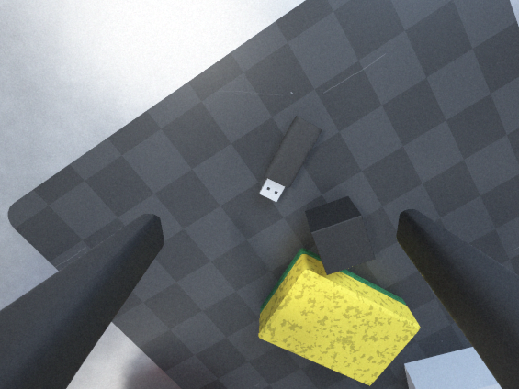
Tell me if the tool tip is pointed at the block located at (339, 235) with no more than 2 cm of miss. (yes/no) No
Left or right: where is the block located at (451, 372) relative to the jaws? Right
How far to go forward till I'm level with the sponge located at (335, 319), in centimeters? 3.1 cm
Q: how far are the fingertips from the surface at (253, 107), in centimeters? 7.9 cm
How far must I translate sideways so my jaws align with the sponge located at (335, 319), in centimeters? 3.4 cm right
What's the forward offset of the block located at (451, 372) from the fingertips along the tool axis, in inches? 1.6 in
